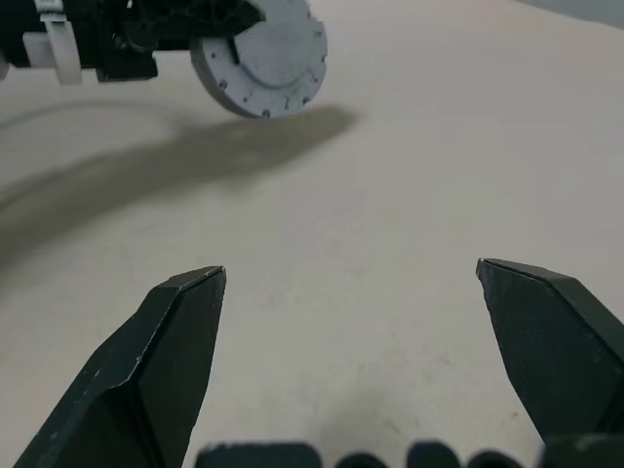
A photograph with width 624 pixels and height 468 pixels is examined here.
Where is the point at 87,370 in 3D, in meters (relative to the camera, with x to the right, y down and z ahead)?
(-0.035, 0.022, 0.061)

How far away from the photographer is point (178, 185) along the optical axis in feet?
0.773

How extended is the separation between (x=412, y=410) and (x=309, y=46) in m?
0.222

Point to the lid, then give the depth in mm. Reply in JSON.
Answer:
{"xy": [261, 59], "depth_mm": 232}

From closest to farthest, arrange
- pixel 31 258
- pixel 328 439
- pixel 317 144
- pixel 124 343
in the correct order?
pixel 124 343
pixel 328 439
pixel 31 258
pixel 317 144

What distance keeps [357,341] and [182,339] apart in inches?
4.28

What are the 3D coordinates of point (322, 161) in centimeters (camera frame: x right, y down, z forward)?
(1.0, -4.9, 26.1)

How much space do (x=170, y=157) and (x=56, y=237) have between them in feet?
0.280

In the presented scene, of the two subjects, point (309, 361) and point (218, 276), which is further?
point (309, 361)

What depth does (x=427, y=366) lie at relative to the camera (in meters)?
0.162

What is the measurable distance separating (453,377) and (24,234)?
0.227 meters

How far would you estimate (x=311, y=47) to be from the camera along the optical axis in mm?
252

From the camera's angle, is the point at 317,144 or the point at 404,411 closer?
the point at 404,411

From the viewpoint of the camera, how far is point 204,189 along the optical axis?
234 millimetres

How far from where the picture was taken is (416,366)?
0.531ft

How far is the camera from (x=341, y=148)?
0.273 metres

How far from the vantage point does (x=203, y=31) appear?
0.671ft

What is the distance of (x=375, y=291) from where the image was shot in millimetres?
189
